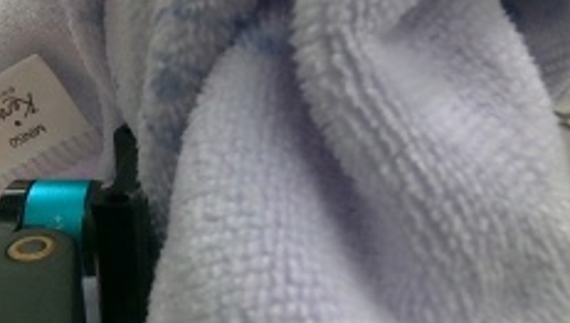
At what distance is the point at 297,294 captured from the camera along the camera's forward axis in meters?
0.057

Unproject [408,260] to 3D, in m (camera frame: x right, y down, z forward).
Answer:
(0.013, 0.011, 0.061)

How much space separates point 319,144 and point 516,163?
21 mm

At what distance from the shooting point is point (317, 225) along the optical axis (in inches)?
2.39

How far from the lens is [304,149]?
63mm

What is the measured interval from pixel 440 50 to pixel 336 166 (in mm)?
18

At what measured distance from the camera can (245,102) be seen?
0.063 m

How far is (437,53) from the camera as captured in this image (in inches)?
2.52

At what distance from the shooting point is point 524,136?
0.063 meters

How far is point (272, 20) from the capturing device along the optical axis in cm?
6.5

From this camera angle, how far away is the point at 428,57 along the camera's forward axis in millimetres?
63

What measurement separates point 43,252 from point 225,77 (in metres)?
0.037

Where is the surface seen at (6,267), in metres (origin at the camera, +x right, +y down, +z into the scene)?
(-0.038, 0.015, 0.069)

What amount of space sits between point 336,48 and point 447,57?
14mm
